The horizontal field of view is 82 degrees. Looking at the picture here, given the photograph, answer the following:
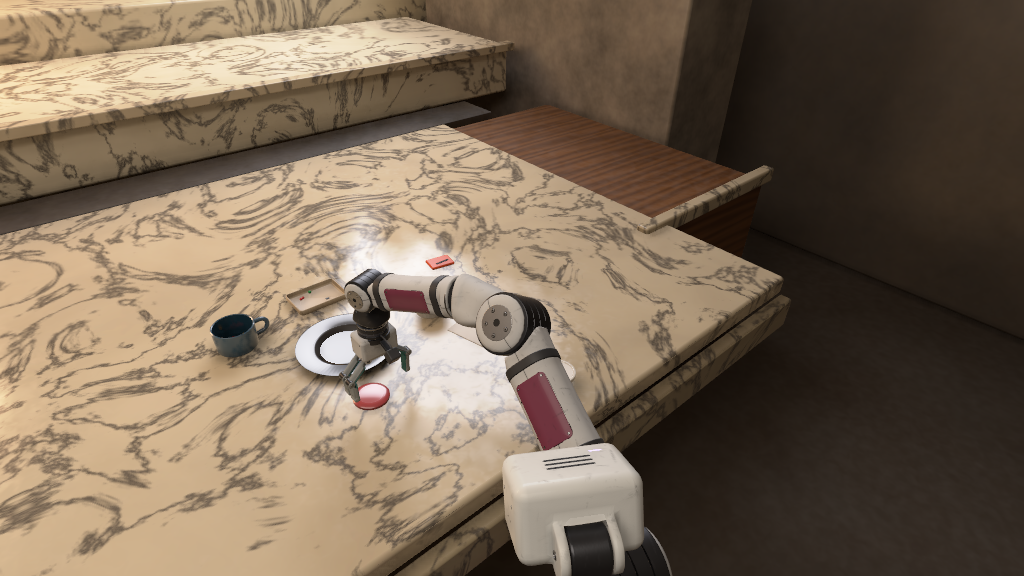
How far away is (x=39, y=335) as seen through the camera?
1482 mm

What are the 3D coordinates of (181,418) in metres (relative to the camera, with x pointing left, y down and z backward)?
(0.706, 0.279, -1.265)

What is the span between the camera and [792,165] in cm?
347.7

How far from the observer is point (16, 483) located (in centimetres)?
112.1

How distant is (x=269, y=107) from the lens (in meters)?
2.505

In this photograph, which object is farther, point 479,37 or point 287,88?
point 479,37

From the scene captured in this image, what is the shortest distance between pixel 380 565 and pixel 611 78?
8.170ft

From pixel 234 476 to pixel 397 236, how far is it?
96.8 cm

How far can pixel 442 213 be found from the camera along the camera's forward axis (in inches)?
81.84

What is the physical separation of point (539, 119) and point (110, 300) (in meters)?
2.085

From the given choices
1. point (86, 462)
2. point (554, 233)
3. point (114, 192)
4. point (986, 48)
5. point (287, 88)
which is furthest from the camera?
point (986, 48)

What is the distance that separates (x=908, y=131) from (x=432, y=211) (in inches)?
97.98

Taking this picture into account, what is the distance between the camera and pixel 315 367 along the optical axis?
4.536ft

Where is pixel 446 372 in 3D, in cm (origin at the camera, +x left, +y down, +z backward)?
(15.5, 20.0, -140.3)

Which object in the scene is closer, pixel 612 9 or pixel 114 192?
pixel 114 192

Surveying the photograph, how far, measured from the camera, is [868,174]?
3.183m

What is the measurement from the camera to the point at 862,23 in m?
2.954

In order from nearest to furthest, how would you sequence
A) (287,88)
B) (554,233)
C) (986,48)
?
(554,233), (287,88), (986,48)

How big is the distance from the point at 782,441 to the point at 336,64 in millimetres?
2546

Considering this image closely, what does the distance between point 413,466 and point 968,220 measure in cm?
307.6

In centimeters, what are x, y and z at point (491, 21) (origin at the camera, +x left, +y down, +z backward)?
(11.7, -151.6, -336.8)

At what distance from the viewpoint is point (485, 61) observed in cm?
314.6

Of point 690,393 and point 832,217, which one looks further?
point 832,217
